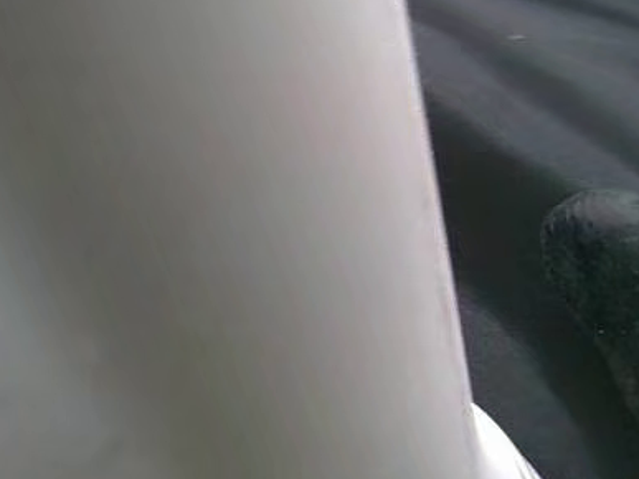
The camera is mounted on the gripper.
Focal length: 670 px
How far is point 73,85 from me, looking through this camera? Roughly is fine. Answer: 5cm
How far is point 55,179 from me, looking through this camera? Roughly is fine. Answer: 5cm
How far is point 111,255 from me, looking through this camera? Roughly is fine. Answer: 5cm
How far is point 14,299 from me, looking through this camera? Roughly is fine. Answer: 5cm
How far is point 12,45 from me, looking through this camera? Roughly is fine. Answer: 4cm
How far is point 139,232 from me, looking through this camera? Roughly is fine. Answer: 5cm
